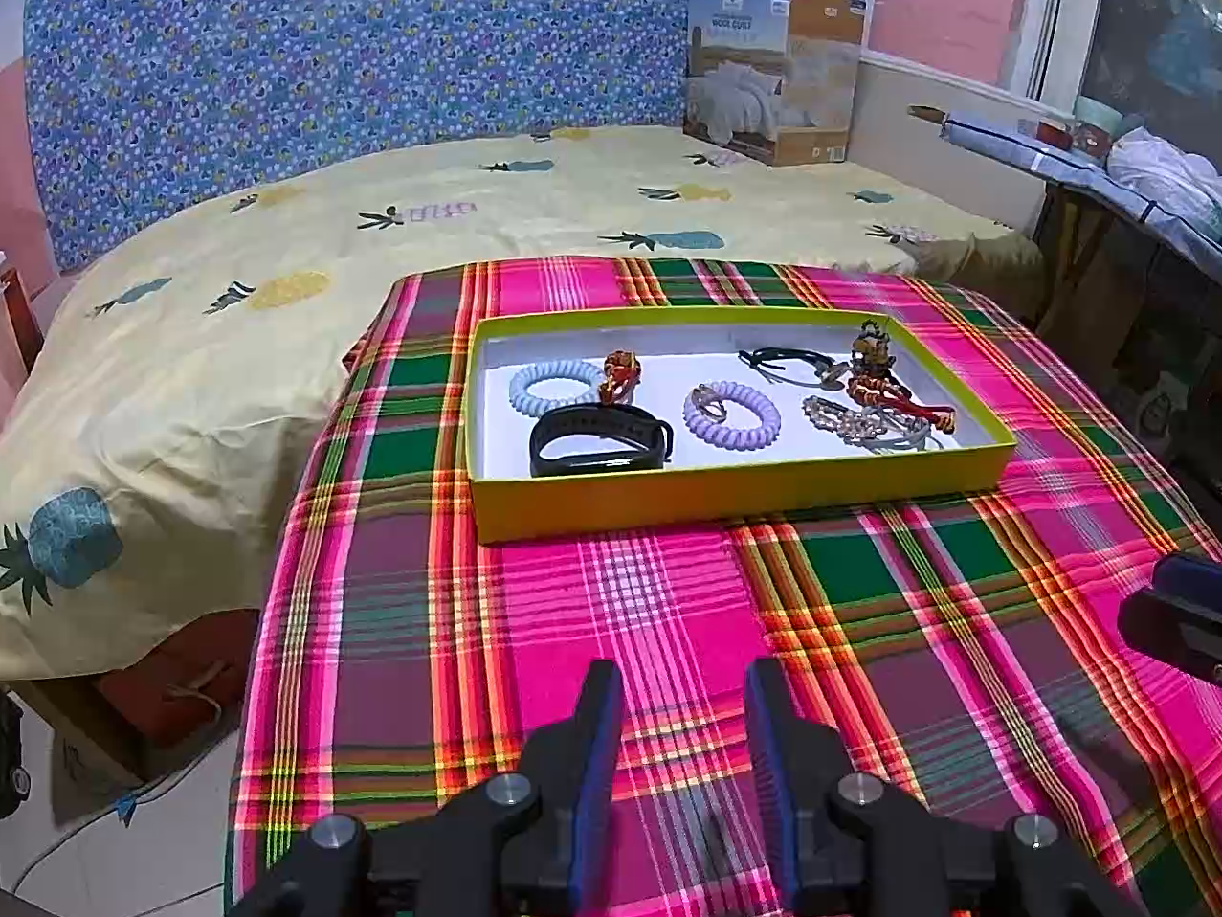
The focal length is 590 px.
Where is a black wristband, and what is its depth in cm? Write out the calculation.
Position in the image: (633, 425)
Endpoints: (529, 442), (671, 432)
Size in pixels = sqrt((671 - 529)^2 + (442 - 432)^2) = 142 px
Actual size: about 6.9 cm
Depth = focal length * actual size / size in pixels = 590 * 6.9 / 142 = 28.7 cm
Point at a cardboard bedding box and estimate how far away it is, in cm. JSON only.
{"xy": [771, 54], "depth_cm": 108.1}
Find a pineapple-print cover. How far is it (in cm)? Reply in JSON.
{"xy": [187, 382], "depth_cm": 40.3}
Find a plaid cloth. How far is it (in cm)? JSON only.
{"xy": [952, 633], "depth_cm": 23.1}
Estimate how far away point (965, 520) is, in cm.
28.3
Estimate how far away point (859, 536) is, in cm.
26.4
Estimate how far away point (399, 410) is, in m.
0.29
